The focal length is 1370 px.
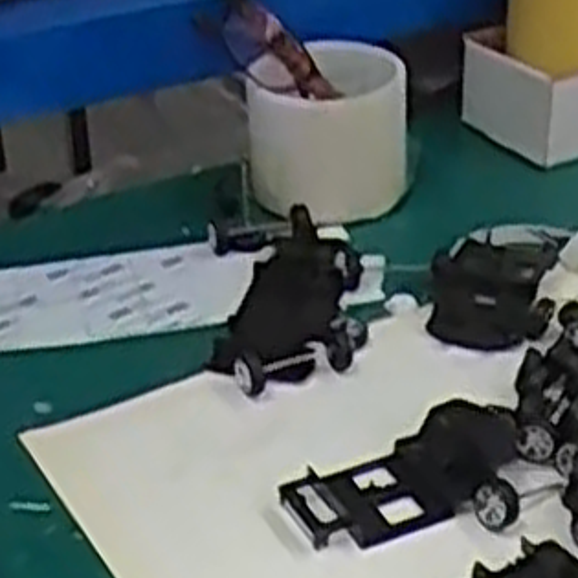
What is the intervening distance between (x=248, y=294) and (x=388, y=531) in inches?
7.57

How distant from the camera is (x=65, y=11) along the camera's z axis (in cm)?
75.1

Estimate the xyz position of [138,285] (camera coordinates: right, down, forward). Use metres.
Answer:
(-0.077, -0.002, 0.708)

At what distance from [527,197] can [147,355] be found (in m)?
0.262

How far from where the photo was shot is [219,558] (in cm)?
50.6

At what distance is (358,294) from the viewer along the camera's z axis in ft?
2.254

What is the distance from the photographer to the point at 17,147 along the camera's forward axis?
1.478 metres

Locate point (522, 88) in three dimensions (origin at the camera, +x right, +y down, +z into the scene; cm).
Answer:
(13.6, -11.7, 81.1)

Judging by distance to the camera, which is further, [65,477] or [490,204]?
[490,204]

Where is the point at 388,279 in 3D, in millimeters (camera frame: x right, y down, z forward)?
(51, -5, 701)

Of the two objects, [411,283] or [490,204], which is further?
[490,204]

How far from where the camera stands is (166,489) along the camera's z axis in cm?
55.1

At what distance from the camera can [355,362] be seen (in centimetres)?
63.5

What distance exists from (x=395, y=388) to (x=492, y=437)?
59 millimetres

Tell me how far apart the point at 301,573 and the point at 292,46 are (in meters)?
0.357

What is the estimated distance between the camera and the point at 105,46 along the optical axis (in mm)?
748

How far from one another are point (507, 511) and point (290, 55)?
33.0cm

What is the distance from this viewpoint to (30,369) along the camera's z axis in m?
0.628

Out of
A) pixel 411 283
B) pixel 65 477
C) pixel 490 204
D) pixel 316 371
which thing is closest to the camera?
pixel 65 477

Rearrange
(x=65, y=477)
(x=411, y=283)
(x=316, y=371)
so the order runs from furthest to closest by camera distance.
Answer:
1. (x=411, y=283)
2. (x=316, y=371)
3. (x=65, y=477)

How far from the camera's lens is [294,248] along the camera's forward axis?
72.5 centimetres

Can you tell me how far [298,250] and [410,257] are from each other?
0.059 m
